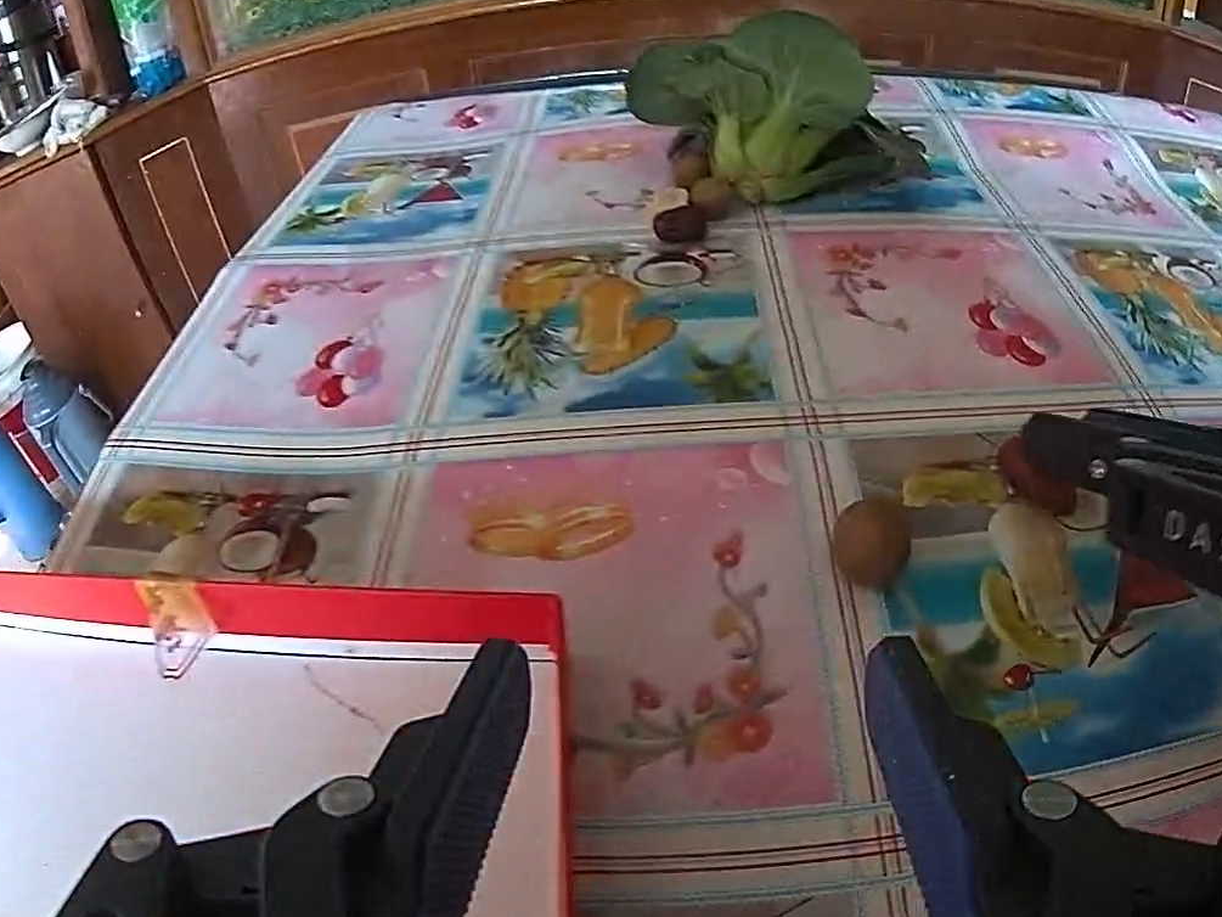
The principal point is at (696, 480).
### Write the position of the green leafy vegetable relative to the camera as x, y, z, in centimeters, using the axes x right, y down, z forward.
(3.4, -17.7, 33.4)

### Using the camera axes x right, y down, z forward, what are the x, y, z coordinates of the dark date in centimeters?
(-0.9, -11.3, 33.5)

